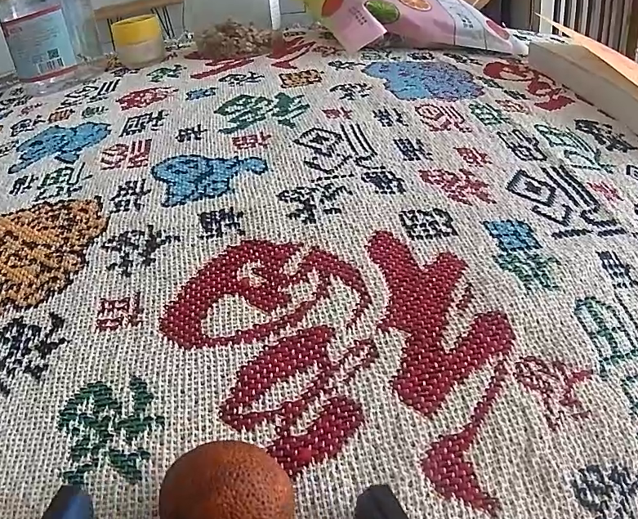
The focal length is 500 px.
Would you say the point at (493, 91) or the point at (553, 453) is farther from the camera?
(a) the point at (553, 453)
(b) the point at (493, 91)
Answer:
(b)
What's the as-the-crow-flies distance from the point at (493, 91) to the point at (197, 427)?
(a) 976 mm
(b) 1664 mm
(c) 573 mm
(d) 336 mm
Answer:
(d)
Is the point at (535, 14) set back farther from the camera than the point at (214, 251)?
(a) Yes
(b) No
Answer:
(a)
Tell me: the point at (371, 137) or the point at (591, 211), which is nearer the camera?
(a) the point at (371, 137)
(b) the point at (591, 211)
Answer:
(b)
